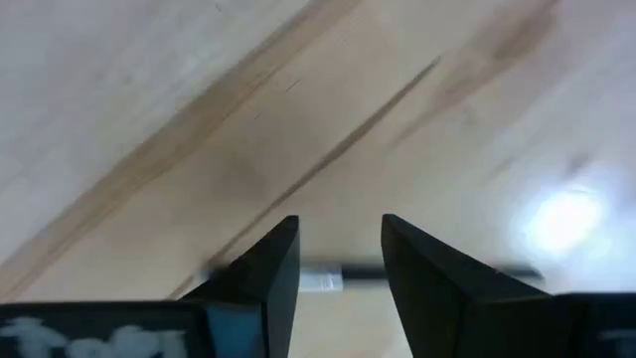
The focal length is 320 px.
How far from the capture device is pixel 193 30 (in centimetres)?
10.0

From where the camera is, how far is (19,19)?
89 mm

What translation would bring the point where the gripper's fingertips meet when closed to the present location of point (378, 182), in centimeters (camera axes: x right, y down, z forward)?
(1.4, -1.6, 1.8)

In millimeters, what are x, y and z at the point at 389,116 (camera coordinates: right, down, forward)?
(28, -23, 123)

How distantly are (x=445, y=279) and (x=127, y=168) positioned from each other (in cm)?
9.8

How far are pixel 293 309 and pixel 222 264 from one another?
3.9 centimetres

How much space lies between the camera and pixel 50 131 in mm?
96

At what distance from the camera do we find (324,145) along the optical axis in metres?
0.119

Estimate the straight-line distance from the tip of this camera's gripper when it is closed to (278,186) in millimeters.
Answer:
29

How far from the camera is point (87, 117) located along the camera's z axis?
0.322ft

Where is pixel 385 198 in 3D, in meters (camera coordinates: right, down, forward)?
(0.028, 0.009, 0.130)

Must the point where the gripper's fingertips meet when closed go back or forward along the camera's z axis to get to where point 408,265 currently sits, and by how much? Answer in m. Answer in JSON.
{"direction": "back", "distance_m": 0.026}

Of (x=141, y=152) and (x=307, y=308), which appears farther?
(x=307, y=308)

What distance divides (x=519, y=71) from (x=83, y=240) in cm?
17.5

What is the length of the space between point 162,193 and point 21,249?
0.149 feet

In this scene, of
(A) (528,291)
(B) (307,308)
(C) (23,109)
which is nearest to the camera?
(A) (528,291)

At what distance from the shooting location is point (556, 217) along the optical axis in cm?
15.5

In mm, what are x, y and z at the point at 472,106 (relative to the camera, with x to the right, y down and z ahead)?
(64, -28, 131)

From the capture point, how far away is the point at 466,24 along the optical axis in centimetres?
12.2

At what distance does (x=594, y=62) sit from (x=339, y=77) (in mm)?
119

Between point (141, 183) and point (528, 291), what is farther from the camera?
point (141, 183)

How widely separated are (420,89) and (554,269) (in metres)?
0.121

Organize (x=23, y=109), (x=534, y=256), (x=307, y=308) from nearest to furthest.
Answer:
1. (x=23, y=109)
2. (x=307, y=308)
3. (x=534, y=256)

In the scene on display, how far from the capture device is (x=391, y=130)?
0.407 ft

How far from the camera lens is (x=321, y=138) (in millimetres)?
118

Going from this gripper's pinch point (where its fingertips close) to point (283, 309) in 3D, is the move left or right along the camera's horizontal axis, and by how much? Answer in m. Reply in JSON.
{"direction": "left", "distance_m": 0.018}

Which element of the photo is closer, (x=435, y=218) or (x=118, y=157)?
(x=118, y=157)
